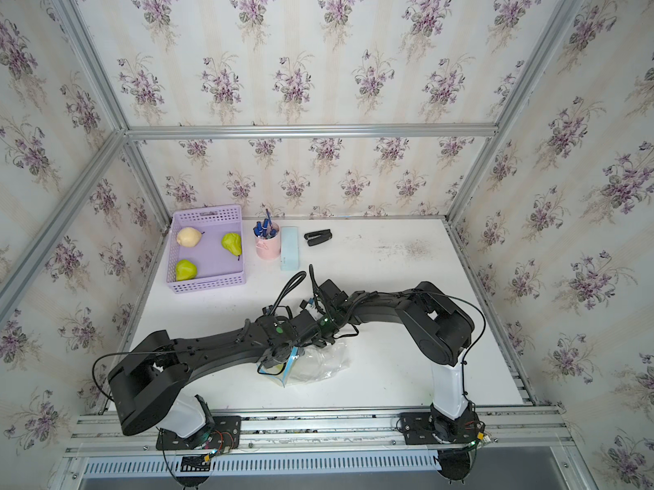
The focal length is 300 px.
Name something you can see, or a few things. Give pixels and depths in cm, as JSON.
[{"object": "blue pens bundle", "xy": [266, 229], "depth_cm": 107.5}, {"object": "black stapler", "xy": [318, 236], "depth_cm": 113.4}]
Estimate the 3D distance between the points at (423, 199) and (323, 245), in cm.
46.6
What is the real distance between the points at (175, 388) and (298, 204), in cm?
90.6
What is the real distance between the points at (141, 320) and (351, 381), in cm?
67.1
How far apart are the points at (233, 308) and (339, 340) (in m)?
0.352
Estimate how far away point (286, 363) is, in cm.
70.3
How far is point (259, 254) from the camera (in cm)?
110.3
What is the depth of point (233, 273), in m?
0.964
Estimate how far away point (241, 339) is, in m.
0.526
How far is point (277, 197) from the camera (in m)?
1.193
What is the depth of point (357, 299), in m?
0.713
